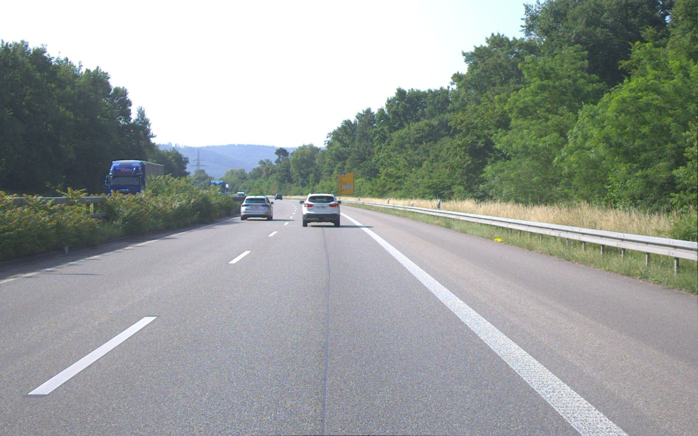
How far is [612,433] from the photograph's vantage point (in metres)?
8.08

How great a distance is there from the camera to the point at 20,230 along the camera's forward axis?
26.0m

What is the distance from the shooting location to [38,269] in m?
24.8

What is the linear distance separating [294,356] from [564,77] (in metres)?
62.8

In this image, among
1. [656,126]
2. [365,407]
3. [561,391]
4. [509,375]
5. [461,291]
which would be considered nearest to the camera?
[365,407]

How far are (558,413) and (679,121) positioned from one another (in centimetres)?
4153

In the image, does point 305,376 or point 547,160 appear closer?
point 305,376

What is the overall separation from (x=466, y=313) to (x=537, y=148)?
50197mm

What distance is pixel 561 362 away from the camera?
11582mm

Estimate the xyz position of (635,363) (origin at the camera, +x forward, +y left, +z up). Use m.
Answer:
(11.61, -2.69, -1.39)

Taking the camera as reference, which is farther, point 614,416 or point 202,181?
point 202,181

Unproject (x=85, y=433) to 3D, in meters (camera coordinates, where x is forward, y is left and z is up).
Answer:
(7.96, 1.67, -1.40)

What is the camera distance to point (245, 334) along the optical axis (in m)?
13.7

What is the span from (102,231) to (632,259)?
50.7 feet

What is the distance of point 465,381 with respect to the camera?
33.8 ft

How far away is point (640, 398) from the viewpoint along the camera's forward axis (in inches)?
376

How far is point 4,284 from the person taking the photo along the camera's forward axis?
20.6 metres

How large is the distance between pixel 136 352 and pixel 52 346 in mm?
984

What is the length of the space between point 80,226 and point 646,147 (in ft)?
96.9

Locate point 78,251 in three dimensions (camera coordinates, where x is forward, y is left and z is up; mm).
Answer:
(30916, 6661, -924)

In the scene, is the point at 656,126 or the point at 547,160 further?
the point at 547,160

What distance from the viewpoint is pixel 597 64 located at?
73.5 m

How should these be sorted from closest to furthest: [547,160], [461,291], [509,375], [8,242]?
[509,375] < [461,291] < [8,242] < [547,160]
